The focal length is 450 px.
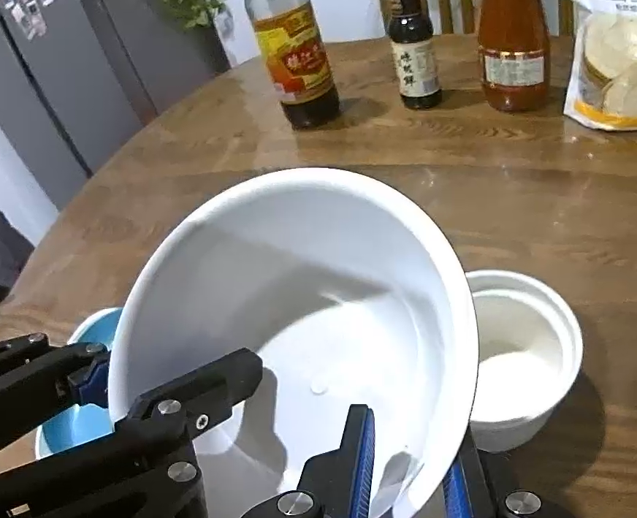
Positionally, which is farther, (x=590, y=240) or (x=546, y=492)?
(x=590, y=240)

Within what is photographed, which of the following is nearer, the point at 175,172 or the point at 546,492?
the point at 546,492

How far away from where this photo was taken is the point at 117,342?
0.455 ft

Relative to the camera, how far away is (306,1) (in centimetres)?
39.0

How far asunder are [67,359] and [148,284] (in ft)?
0.129

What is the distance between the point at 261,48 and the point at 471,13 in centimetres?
93.3

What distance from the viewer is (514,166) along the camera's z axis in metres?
0.352

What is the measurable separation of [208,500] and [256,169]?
0.373m

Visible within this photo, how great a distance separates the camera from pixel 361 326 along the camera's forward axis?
0.154m

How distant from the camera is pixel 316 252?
0.155 meters

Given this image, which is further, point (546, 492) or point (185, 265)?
point (546, 492)

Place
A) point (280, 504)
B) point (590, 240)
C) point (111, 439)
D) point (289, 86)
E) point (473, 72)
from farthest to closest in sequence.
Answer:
point (473, 72) → point (289, 86) → point (590, 240) → point (111, 439) → point (280, 504)

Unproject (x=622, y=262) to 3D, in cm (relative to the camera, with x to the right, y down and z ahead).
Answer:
(20.7, -0.1, 25.8)

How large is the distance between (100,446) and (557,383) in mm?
175

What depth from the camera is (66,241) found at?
0.510 metres

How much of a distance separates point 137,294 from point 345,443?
8.7 centimetres

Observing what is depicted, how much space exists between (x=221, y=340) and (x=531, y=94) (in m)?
0.377

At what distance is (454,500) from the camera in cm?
8.0

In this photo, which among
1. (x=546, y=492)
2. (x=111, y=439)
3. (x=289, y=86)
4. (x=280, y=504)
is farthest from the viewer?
(x=289, y=86)

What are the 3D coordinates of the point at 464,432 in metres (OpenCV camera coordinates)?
(0.030, 0.037, 0.087)

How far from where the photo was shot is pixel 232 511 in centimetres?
12.7

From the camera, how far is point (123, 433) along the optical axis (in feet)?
0.327

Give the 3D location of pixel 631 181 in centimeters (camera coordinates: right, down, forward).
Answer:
(25.5, -7.2, 30.5)
